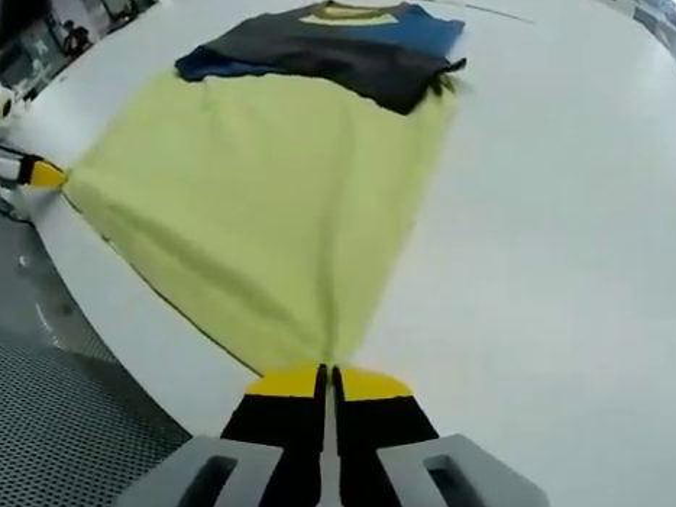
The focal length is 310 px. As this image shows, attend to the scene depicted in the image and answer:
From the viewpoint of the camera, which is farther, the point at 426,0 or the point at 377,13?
the point at 426,0

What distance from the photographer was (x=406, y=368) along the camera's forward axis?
0.401 ft

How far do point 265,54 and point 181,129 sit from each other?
122mm

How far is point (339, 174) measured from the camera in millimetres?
175

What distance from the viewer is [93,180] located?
8.80 inches

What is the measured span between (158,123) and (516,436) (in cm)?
35.9

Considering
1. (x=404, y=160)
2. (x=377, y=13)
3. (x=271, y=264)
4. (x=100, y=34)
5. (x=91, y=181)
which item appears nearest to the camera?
(x=271, y=264)

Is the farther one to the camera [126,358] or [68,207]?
[68,207]

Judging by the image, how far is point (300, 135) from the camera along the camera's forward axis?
19.7 centimetres

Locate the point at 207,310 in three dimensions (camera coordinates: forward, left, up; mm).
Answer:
(148, 67, -31)

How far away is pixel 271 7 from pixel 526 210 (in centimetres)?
54.3

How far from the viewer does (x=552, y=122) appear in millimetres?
179

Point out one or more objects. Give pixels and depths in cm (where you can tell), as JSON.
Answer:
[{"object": "grey perforated floor", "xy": [3, 433]}, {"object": "garment", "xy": [262, 194], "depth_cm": 17.7}]

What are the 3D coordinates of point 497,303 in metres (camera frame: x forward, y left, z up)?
(0.128, -0.074, -0.024)

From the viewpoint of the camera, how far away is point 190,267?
160 mm

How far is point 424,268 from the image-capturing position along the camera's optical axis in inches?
5.64

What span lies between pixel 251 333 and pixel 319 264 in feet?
0.156

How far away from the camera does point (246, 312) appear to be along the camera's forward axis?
0.144 metres
